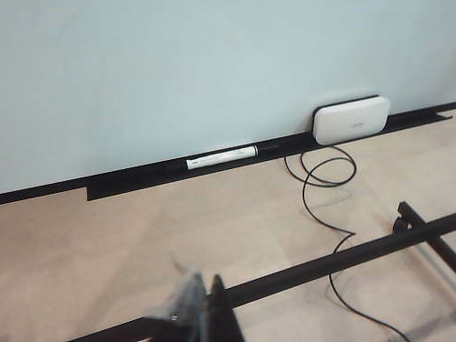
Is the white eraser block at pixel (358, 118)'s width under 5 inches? yes
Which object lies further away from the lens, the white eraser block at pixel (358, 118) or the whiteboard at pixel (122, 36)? the white eraser block
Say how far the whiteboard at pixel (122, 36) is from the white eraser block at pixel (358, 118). 37.1 centimetres
